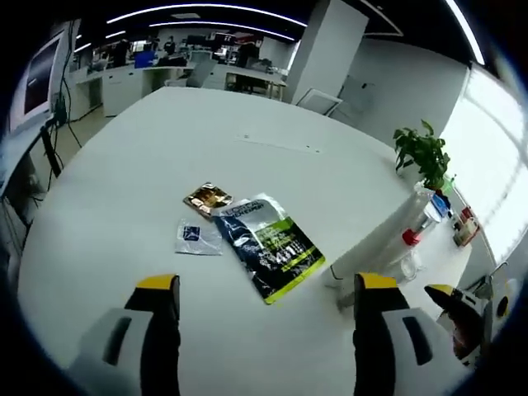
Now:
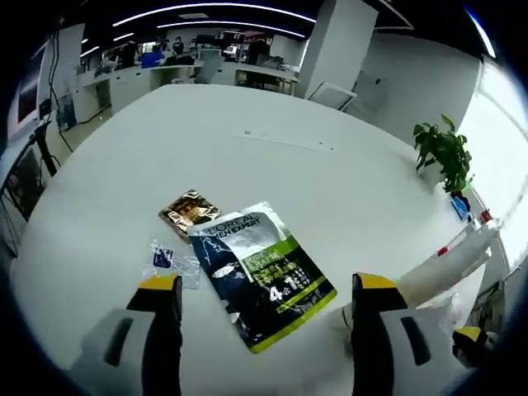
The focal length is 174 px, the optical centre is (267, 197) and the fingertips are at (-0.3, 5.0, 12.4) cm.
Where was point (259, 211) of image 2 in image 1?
[263, 199]
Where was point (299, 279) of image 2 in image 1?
[296, 247]
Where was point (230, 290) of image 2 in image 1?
[247, 254]
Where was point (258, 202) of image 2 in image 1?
[261, 192]
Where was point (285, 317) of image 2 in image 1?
[289, 274]
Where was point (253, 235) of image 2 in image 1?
[261, 216]
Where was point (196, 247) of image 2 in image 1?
[218, 224]
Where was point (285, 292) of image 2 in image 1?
[286, 256]
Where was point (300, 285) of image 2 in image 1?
[297, 251]
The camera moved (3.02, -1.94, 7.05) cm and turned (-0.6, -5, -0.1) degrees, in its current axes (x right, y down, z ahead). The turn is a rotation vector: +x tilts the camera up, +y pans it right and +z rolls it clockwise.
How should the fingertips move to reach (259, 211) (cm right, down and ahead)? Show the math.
Same point in image 1: (263, 199)
Lens distortion: small
Without the rotation = (263, 199) rotated by (0.6, 5, 0.1) degrees = (278, 197)
Parallax in x = 278 - 259 = 19 px
Pixels from centre = 278 - 267 = 11 px
Depth = (focal length × move right - pixels from centre × move ahead) / parallax = (174 × 3.02 - 11 × 7.05) / 19 = (525.48 - 77.55) / 19 = 447.93 / 19 = 23.6 cm
Right of the camera = (x - centre x) × depth / focal length = (259 - 267) × 23.6 / 174 = -1.1 cm
Down from the camera = (y - centre y) × depth / focal length = (211 - 197) × 23.6 / 174 = 1.9 cm
From the fingertips = (right, down, depth) - fingertips = (-1.1, 1.9, 23.6) - (-0.3, 5.0, 12.4) = (-0.8, -3.1, 11.2) cm
Would closing now pinch that exact spot? no
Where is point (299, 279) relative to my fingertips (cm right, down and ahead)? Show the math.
Same point in image 1: (296, 247)
Lens distortion: too large to triangulate
Estimated depth ≈ 18.0 cm
Right of the camera ≈ 3.7 cm
Down from the camera ≈ 9.2 cm
From the fingertips = (right, down, depth) - fingertips = (3.7, 9.2, 18.0) - (-0.3, 5.0, 12.4) = (4.0, 4.2, 5.6) cm
Would closing now pinch that exact spot? no
